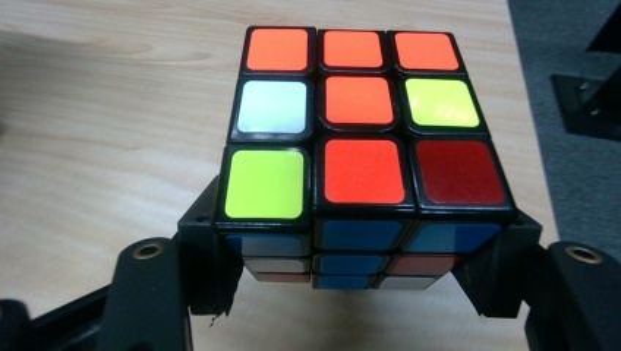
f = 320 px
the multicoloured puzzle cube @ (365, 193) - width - 2 inches
